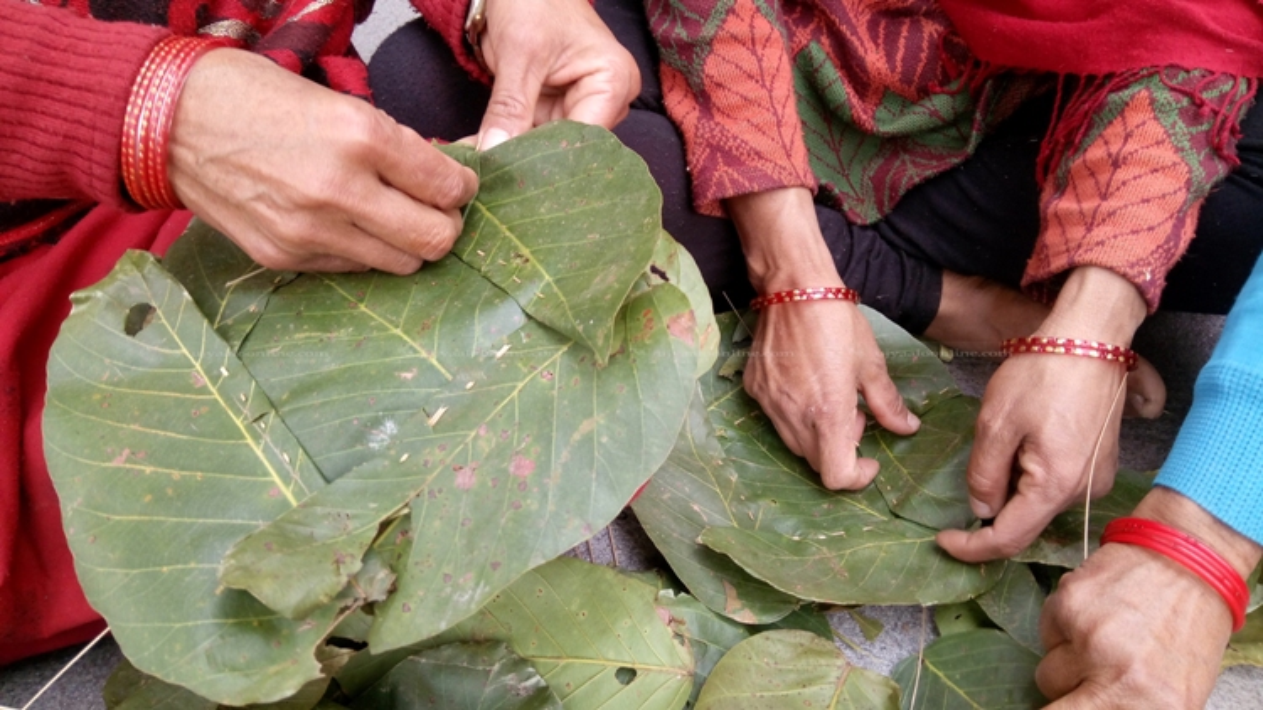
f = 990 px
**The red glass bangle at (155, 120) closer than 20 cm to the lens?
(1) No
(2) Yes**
1

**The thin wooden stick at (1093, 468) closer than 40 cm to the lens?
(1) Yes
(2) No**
2

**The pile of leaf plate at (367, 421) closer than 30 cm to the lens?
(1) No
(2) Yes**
1

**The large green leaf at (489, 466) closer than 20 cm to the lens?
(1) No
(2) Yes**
1

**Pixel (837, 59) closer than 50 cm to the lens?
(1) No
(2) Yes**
1

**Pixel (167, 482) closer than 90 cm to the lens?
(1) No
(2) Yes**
2

